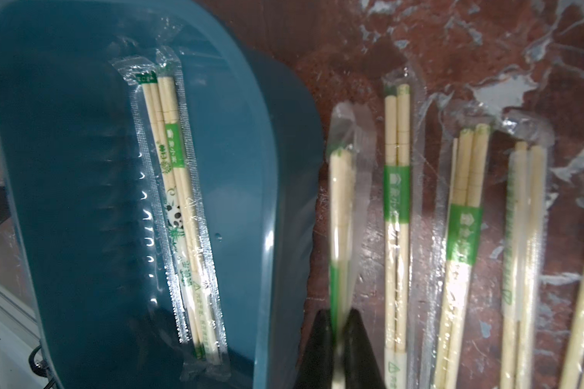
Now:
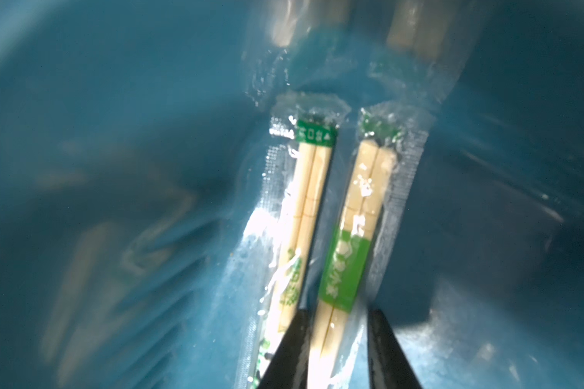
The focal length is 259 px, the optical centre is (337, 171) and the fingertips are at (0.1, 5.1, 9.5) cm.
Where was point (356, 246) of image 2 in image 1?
[173, 129]
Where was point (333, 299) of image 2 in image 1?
[176, 163]
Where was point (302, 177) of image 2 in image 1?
[149, 101]
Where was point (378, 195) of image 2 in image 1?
[173, 99]
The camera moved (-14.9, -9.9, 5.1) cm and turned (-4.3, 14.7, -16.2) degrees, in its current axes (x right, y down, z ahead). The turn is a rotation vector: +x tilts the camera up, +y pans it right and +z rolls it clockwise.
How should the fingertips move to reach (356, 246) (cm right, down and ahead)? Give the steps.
In image 1: (173, 129)
Lens distortion: small
Corrected for the turn = (173, 129) rotated by (4.3, -14.7, 16.2) degrees = (82, 30)
Disparity in x = 82 - 356 = -274 px
Pixels from centre = 82 - 337 = -255 px
Depth = (focal length * move right - pixels from centre * move ahead) / disparity = (259 * (-14.9) - (-255) * 5.1) / (-274) = (-3859.1 - (-1300.5)) / (-274) = -2558.6 / (-274) = 9.3 cm
Right of the camera ~ 0.7 cm
Down from the camera ~ 2.5 cm
Offset = (right, down, depth) - fingertips = (0.7, 2.5, 9.3) - (0.1, 5.1, 9.5) = (0.6, -2.6, -0.2) cm
Would closing now pinch that exact spot? no
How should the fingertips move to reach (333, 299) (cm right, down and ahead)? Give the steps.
In image 1: (176, 163)
Lens distortion: small
Corrected for the turn = (176, 163) rotated by (4.3, -14.7, 16.2) degrees = (76, 73)
Disparity in x = 76 - 333 = -257 px
Pixels from centre = 76 - 337 = -261 px
Depth = (focal length * move right - pixels from centre * move ahead) / disparity = (259 * (-14.9) - (-261) * 5.1) / (-257) = (-3859.1 - (-1331.1)) / (-257) = -2528 / (-257) = 9.8 cm
Right of the camera ~ -0.1 cm
Down from the camera ~ 4.5 cm
Offset = (right, down, depth) - fingertips = (-0.1, 4.5, 9.8) - (0.1, 5.1, 9.5) = (-0.2, -0.6, 0.3) cm
Would closing now pinch that exact spot? maybe
